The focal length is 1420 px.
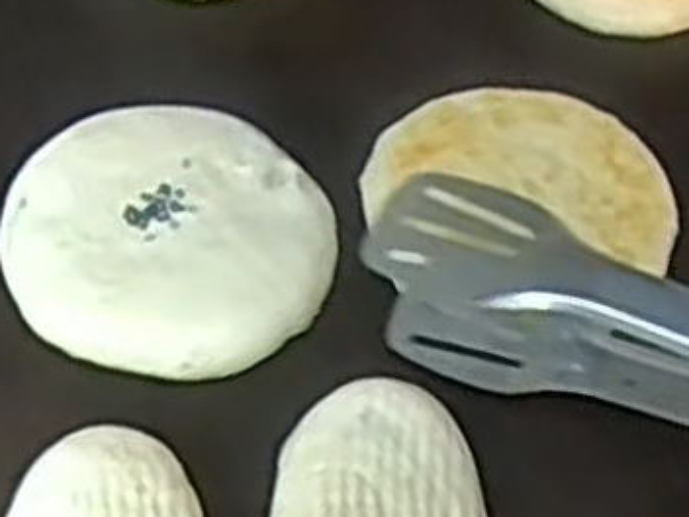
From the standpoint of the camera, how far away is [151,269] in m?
0.493

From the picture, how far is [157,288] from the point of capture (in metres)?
0.489

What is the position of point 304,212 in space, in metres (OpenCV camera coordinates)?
(-0.015, -0.017, 0.515)

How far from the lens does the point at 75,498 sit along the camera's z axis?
1.452 feet

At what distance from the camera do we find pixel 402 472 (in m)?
0.461

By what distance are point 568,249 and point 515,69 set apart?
16.6cm

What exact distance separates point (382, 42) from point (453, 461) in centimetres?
20.6

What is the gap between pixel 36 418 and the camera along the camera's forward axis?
480 mm

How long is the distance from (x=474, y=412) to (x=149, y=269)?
12.2 cm

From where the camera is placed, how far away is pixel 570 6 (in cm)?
60.4

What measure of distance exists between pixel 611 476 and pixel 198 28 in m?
0.249

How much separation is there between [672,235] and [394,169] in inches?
4.14

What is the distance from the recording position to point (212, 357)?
0.483m

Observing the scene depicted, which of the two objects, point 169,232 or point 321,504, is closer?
point 321,504

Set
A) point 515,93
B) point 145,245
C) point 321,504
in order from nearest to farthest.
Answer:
1. point 321,504
2. point 145,245
3. point 515,93

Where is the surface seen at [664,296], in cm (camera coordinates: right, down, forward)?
(9.5, 1.1, 43.0)

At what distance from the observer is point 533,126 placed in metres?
0.549

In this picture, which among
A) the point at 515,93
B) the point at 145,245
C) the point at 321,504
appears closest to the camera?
the point at 321,504

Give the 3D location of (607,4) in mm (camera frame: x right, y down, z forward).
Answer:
(110, -106, 596)

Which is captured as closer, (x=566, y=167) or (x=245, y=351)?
(x=245, y=351)

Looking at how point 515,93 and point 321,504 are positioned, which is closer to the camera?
point 321,504

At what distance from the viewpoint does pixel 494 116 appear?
55.2 cm

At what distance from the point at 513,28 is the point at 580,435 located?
196mm
